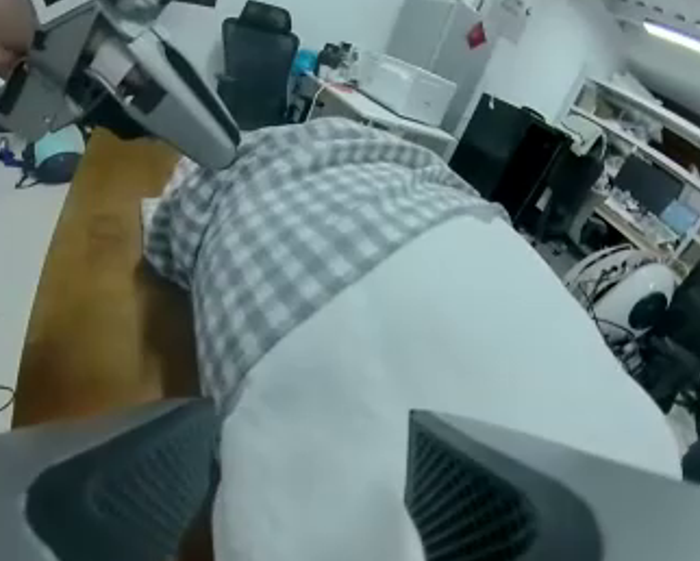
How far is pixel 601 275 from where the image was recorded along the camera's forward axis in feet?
3.829

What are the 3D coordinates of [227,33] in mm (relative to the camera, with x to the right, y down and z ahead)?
(-680, -1397, 1497)

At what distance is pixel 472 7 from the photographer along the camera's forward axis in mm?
1614

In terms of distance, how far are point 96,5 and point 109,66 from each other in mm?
36

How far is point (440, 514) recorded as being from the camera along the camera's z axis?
78 mm

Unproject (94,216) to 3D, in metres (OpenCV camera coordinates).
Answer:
(-0.327, -0.076, 0.349)

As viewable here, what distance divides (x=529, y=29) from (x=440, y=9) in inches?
46.75

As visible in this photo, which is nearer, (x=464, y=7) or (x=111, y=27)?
(x=111, y=27)

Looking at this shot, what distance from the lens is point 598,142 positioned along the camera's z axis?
1721 millimetres

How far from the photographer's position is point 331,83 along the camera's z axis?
157.0cm

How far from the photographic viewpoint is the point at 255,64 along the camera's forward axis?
165.3cm

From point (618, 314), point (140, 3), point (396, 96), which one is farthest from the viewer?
point (396, 96)

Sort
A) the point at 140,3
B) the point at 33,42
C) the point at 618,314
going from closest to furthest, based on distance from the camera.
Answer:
the point at 33,42 < the point at 140,3 < the point at 618,314

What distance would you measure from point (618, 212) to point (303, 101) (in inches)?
101.18

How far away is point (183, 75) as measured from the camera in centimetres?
20.3

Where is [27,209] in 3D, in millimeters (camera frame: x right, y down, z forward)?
(-1588, -308, 1178)

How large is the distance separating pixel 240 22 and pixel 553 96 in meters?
3.073

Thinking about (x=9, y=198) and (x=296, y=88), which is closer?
(x=9, y=198)

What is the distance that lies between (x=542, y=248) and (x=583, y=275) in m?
1.390

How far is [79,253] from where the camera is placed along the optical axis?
11.93 inches

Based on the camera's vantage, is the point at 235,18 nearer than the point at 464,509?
No

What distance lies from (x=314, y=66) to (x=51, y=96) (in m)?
1.929

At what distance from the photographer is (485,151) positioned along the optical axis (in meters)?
1.546
